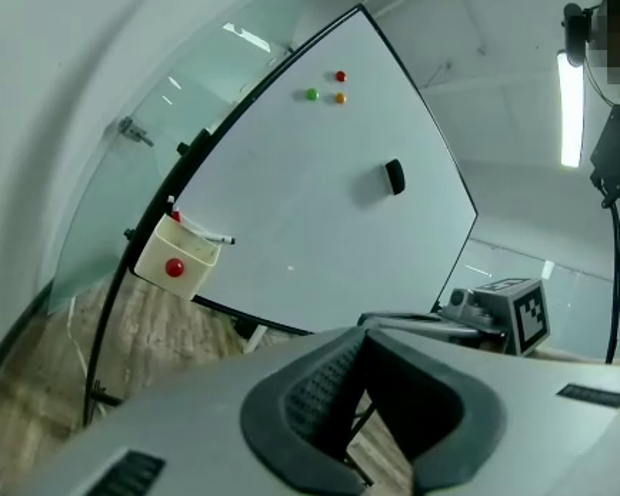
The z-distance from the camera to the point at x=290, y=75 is 407 millimeters.
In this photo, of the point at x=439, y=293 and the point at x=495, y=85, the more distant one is the point at x=495, y=85.
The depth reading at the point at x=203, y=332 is 1679 millimeters.
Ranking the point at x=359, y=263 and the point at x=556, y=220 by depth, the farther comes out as the point at x=556, y=220.
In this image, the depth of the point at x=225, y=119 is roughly 394 millimeters.
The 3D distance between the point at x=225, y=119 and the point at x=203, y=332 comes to 1714 millimeters.
